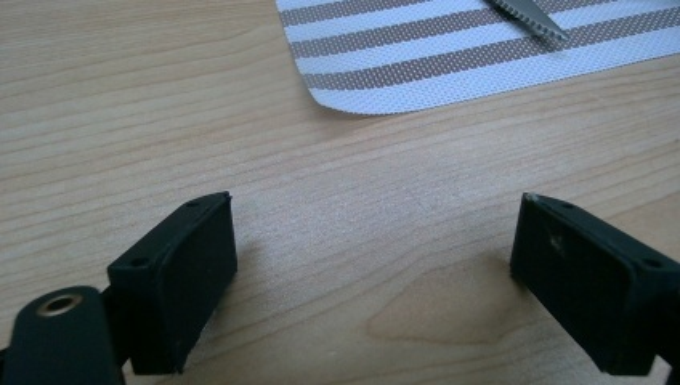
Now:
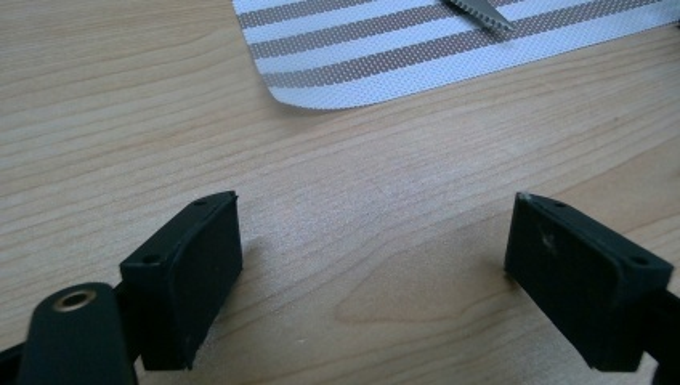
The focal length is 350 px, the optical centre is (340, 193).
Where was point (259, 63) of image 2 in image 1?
[299, 63]
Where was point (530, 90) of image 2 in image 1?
[581, 105]
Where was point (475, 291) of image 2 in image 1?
[514, 316]
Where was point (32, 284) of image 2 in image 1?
[71, 273]
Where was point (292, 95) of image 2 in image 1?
[332, 98]
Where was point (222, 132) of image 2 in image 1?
[259, 131]
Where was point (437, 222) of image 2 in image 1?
[476, 239]
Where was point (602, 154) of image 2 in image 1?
[659, 178]
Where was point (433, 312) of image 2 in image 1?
[469, 334]
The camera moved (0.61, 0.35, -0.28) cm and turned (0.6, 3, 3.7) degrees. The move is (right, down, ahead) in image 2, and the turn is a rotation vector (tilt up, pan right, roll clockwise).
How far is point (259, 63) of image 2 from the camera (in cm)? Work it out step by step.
Same point in image 1: (299, 63)
Lens distortion: small
Without the rotation = (299, 63) rotated by (-0.6, -3, -3.7) degrees = (272, 70)
Parallax in x = 272 − 259 = 13 px
Pixels from centre = 272 − 340 = -68 px
Depth = (focal length × move right − pixels from centre × move ahead) / parallax = (350 × 0.61 − (-68) × (-0.28)) / 13 = (213.5 − 19.04) / 13 = 194.46 / 13 = 15.0 cm
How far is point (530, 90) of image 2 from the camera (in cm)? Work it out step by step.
Same point in image 1: (581, 105)
Lens distortion: small
Without the rotation = (581, 105) rotated by (-0.6, -3, -3.7) degrees = (549, 97)
Parallax in x = 549 − 530 = 19 px
Pixels from centre = 549 − 340 = 209 px
Depth = (focal length × move right − pixels from centre × move ahead) / parallax = (350 × 0.61 − 209 × (-0.28)) / 19 = (213.5 − (-58.52)) / 19 = 272.02 / 19 = 14.3 cm
